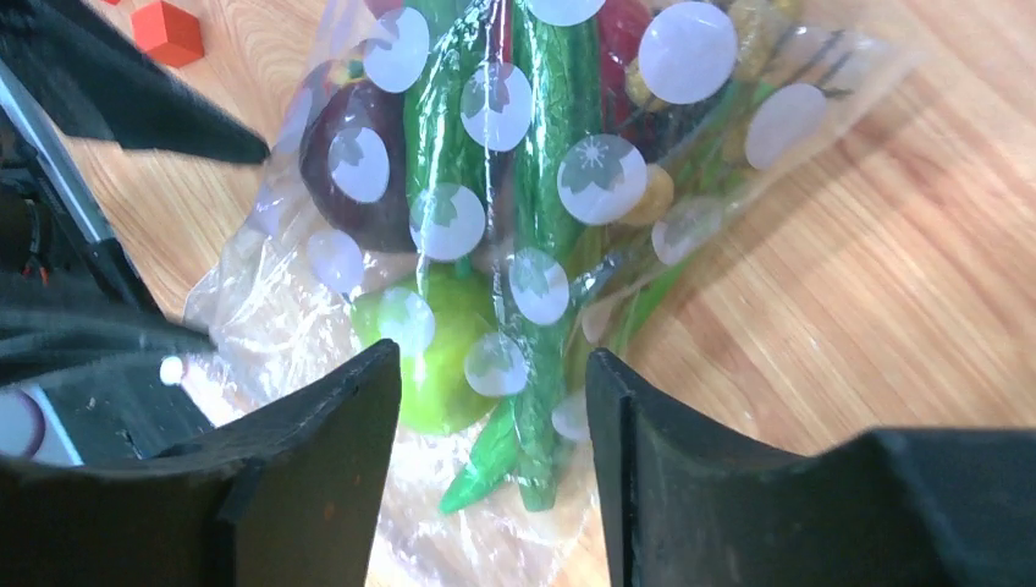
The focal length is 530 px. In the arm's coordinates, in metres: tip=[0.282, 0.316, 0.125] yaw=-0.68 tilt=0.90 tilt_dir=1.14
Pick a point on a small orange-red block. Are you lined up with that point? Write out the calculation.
Small orange-red block: pixel (169, 31)
Going straight down, the gripper lands at: (527, 340)
Offset right in the image ~ -0.230 m
Offset up in the image ~ 0.167 m
Image right, in the arm's axes = (cos(yaw), sin(yaw)) = (cos(-0.68), sin(-0.68)) = (0.778, -0.629)
Image up, in the arm's axes = (-sin(yaw), cos(yaw)) = (0.629, 0.778)
Move = offset right * image right + offset up * image up = -0.230 * (0.778, -0.629) + 0.167 * (0.629, 0.778) = (-0.074, 0.275) m
Goal = tip + move = (0.282, 0.316) + (-0.074, 0.275) = (0.208, 0.591) m
Distance to move = sqrt((-0.074)**2 + 0.275**2) = 0.285 m
Lined up (within 0.02 m)? 0.285 >= 0.02, so no
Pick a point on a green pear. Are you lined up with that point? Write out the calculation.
Green pear: pixel (428, 355)
Going straight down, the gripper lands at: (527, 340)
Offset right in the image ~ -0.038 m
Offset up in the image ~ -0.007 m
Image right, in the arm's axes = (cos(yaw), sin(yaw)) = (cos(-0.68), sin(-0.68)) = (0.778, -0.629)
Image up, in the arm's axes = (-sin(yaw), cos(yaw)) = (0.629, 0.778)
Move = offset right * image right + offset up * image up = -0.038 * (0.778, -0.629) + (-0.007) * (0.629, 0.778) = (-0.034, 0.018) m
Goal = tip + move = (0.282, 0.316) + (-0.034, 0.018) = (0.248, 0.334) m
Distance to move = sqrt((-0.034)**2 + 0.018**2) = 0.038 m
Lined up (within 0.02 m)? 0.038 >= 0.02, so no
